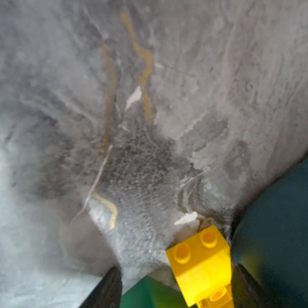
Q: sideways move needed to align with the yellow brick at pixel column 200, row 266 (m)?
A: right by 0.013
